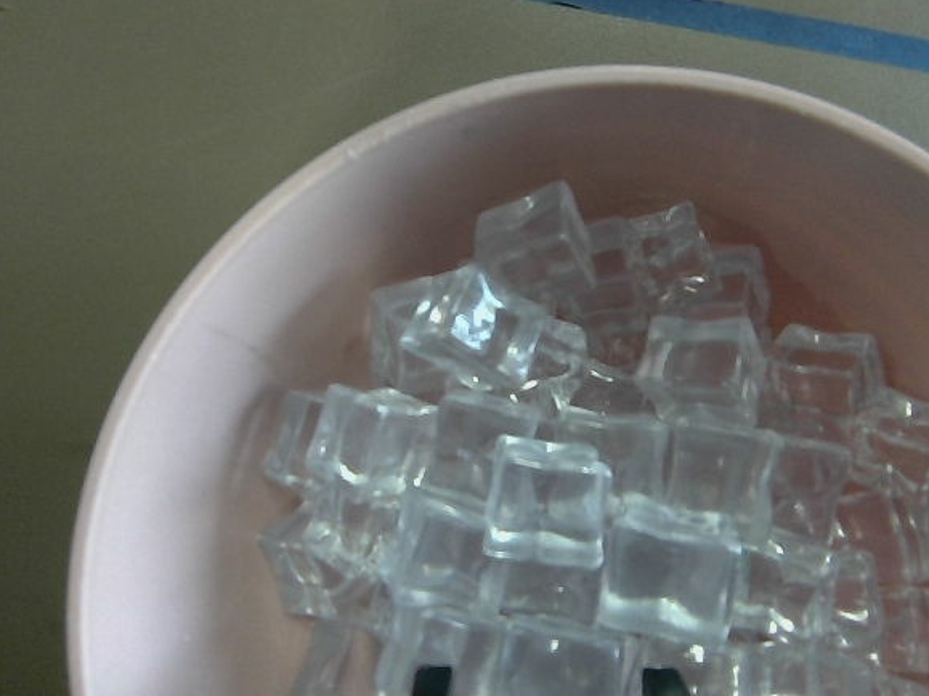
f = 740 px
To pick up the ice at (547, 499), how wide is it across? Approximately 1.0 in
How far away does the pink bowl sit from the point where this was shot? Approximately 6.1 in
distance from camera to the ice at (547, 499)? Approximately 6.3 in
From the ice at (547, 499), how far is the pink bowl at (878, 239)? Approximately 3.5 in
